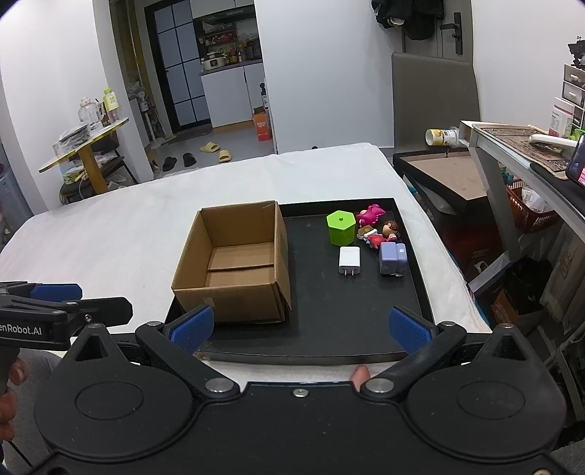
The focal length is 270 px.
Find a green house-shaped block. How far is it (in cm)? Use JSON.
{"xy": [340, 221], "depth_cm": 50.8}
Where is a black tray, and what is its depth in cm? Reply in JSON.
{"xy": [336, 322], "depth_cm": 40.5}
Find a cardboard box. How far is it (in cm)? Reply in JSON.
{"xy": [232, 268], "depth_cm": 50.2}
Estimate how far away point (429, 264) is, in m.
0.457
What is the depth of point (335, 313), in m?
0.417
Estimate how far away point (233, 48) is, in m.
2.549
